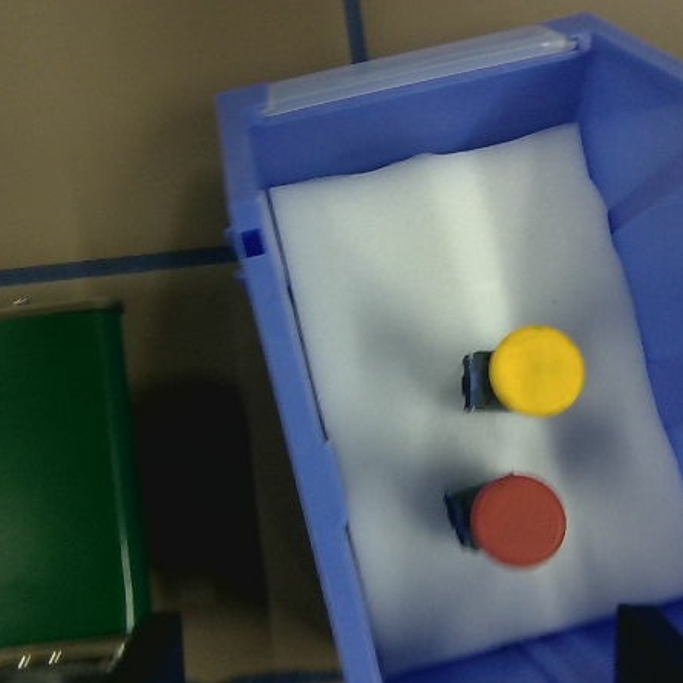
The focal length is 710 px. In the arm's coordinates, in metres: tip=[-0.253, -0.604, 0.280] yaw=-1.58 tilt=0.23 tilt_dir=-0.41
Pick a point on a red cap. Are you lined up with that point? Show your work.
Red cap: pixel (516, 512)
Going straight down, the gripper lands at: (345, 542)
Gap right in the image ≈ 0.083 m
Gap up in the image ≈ 0.006 m
Image right, in the arm's axes = (cos(yaw), sin(yaw)) = (cos(-1.58), sin(-1.58)) = (-0.009, -1.000)
Image up, in the arm's axes = (-sin(yaw), cos(yaw)) = (1.000, -0.009)
Move = gap right × image right + gap up × image up = 0.083 × (-0.009, -1.000) + 0.006 × (1.000, -0.009) = (0.005, -0.083) m
New position = tip + move = (-0.253, -0.604) + (0.005, -0.083) = (-0.248, -0.687) m
Length of the move = √(0.005² + (-0.083)²) = 0.083 m
Lined up (within 0.02 m)? 0.083 ≥ 0.02, so no
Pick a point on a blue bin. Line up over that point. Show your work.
Blue bin: pixel (669, 140)
Going straight down, the gripper lands at: (345, 542)
Gap right in the image ≈ 0.164 m
Gap up in the image ≈ 0.181 m
Image right, in the arm's axes = (cos(yaw), sin(yaw)) = (cos(-1.58), sin(-1.58)) = (-0.009, -1.000)
Image up, in the arm's axes = (-sin(yaw), cos(yaw)) = (1.000, -0.009)
Move = gap right × image right + gap up × image up = 0.164 × (-0.009, -1.000) + 0.181 × (1.000, -0.009) = (0.180, -0.166) m
New position = tip + move = (-0.253, -0.604) + (0.180, -0.166) = (-0.073, -0.770) m
Length of the move = √(0.180² + (-0.166)²) = 0.245 m
Lined up before moving (within 0.02 m)? 0.245 ≥ 0.02, so no
